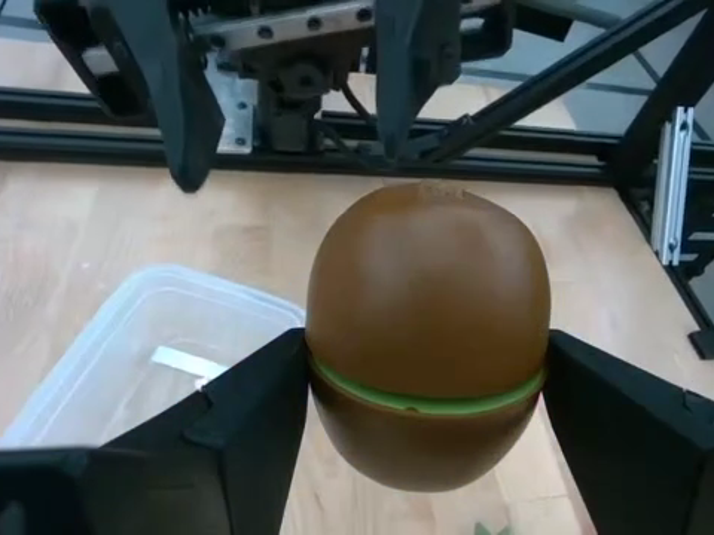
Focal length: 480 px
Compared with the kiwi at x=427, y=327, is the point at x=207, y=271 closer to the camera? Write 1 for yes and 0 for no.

0

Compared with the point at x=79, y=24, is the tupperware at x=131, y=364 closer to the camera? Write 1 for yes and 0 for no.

0

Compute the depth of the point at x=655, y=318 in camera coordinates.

That's 40.8 cm.

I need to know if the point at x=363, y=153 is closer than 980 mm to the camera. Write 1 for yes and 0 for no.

1

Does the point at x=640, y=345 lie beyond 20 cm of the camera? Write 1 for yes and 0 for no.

1

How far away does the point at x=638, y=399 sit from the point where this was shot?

The camera is 6.8 cm from the point at x=638, y=399.

